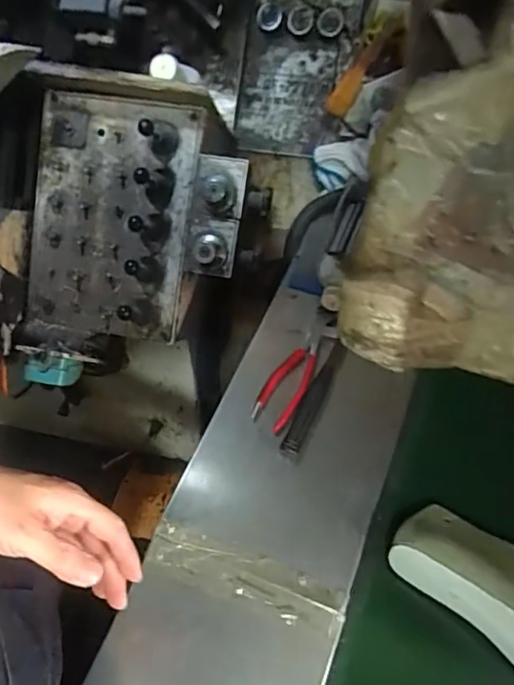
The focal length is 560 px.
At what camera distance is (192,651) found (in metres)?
0.56

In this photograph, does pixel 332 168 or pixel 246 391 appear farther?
pixel 332 168

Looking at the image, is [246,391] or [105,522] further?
[246,391]

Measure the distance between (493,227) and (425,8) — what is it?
0.293 feet

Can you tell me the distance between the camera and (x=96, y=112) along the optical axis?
857 mm

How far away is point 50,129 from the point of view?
84.8 centimetres

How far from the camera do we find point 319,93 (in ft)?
3.41

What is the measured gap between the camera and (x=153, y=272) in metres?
0.85

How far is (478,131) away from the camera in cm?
21.9

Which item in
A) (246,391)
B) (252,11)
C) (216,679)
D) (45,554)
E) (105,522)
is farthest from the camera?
(252,11)

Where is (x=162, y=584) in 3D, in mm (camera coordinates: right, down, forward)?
(-103, 264, 593)

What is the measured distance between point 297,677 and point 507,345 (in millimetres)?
413

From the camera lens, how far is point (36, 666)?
0.45 m

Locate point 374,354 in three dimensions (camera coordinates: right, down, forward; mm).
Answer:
(68, 8, 336)

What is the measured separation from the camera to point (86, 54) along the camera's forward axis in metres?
0.85

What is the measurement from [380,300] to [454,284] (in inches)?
1.40

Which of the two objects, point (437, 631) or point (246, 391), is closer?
point (437, 631)

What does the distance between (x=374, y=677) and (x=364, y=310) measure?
45.5cm

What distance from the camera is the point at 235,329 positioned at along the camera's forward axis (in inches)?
42.05

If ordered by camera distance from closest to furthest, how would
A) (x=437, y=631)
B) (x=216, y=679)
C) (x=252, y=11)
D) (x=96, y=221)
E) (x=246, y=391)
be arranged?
1. (x=216, y=679)
2. (x=437, y=631)
3. (x=246, y=391)
4. (x=96, y=221)
5. (x=252, y=11)

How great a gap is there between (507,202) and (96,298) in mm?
718

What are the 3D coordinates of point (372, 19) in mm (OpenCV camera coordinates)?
(234, -659, 1228)

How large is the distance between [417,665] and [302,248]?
57.8 centimetres
